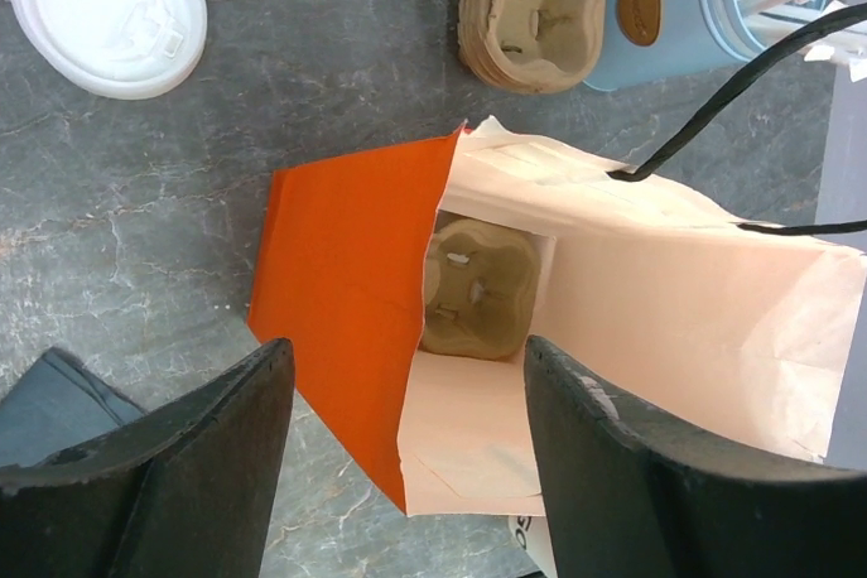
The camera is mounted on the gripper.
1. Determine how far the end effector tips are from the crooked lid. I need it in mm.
around 262 millimetres
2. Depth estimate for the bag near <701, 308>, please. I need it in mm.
around 301 millimetres
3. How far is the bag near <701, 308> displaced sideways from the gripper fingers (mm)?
162 millimetres right
